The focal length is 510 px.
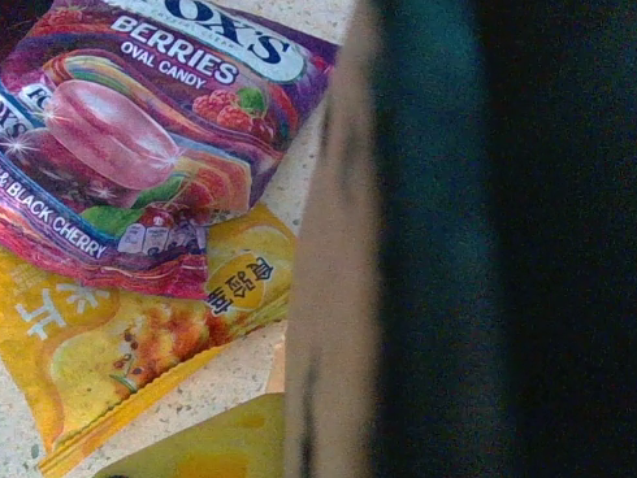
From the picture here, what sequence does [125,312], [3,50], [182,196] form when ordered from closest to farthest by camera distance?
[182,196] → [125,312] → [3,50]

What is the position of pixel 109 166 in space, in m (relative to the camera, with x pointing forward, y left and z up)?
(0.179, 0.076, 0.026)

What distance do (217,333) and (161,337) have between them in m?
0.022

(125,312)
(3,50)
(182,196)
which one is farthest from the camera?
(3,50)

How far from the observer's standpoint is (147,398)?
188 millimetres

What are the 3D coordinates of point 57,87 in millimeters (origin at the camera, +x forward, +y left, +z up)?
(180, 96, 56)

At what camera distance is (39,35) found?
19.2cm

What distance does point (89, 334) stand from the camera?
18.8 cm

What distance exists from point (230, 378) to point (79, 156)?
11.0 cm

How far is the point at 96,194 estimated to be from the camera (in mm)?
175

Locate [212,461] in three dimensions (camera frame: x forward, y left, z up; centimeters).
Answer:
(7.0, 1.5, -3.1)

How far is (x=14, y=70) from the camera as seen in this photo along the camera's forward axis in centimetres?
18.0

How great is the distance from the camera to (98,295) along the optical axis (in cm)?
19.4

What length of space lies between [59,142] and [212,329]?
0.294 feet

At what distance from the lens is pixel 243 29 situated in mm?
222

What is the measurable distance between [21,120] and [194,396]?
0.129m

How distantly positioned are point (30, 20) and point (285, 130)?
0.442ft

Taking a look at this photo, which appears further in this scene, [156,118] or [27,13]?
[27,13]

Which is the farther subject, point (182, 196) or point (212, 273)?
point (212, 273)

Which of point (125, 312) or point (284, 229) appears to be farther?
point (284, 229)

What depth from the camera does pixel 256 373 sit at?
0.717ft

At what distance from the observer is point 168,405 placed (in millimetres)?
213
